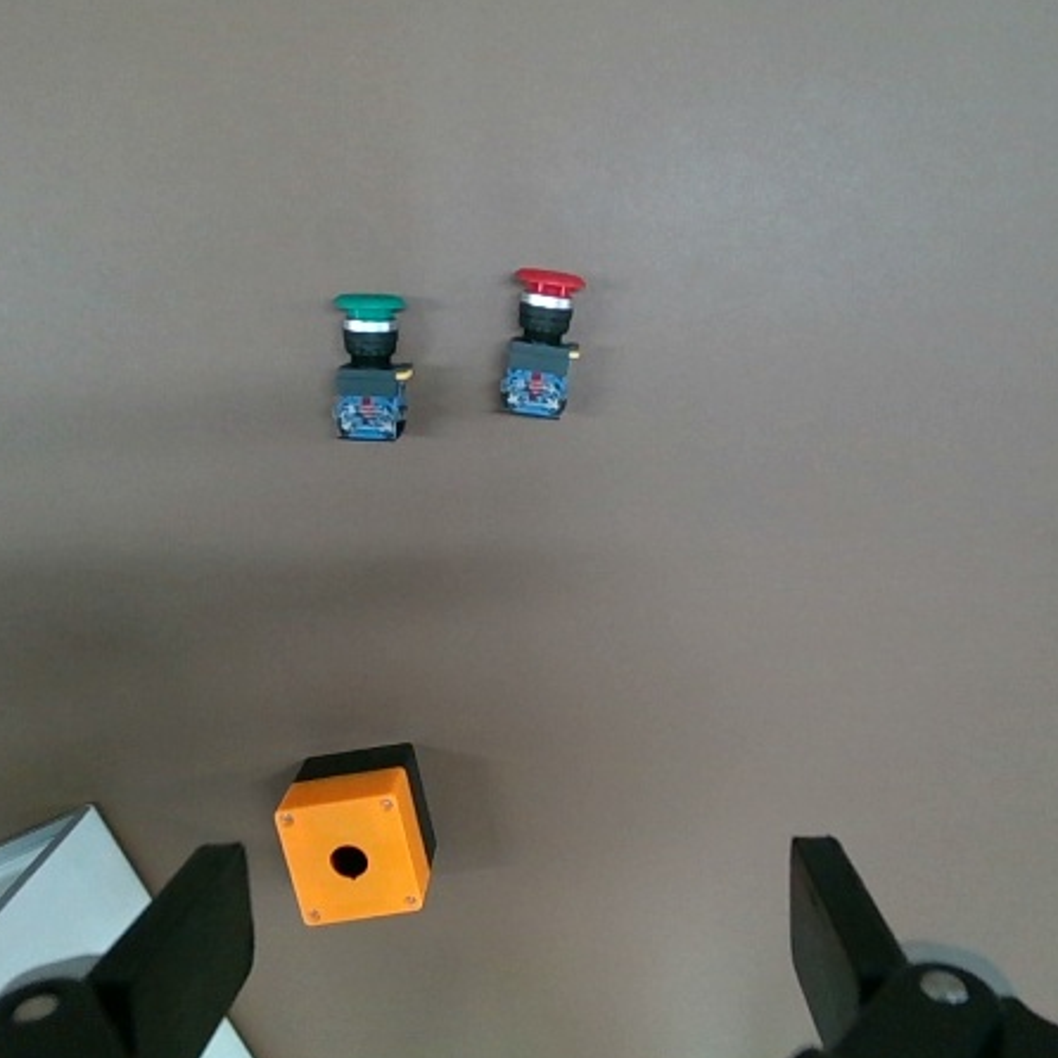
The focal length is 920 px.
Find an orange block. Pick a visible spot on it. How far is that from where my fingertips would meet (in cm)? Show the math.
Where the fingertips would meet: pixel (521, 855), depth ≈ 16.4 cm
Orange block: pixel (352, 819), depth ≈ 52.8 cm
Forward = object depth − fingertip depth = 52.8 − 16.4 = 36.4 cm
Right of the fingertips ≈ -12.2 cm
Down from the fingertips ≈ 11.3 cm
Distance = √(forward² + right² + down²) = √(36.4² + (-12.2)² + 11.3²) = 40.0 cm
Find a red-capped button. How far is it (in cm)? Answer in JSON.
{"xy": [542, 281], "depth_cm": 49.3}
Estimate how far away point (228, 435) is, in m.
0.533
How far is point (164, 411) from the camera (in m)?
0.530
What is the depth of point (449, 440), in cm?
53.6
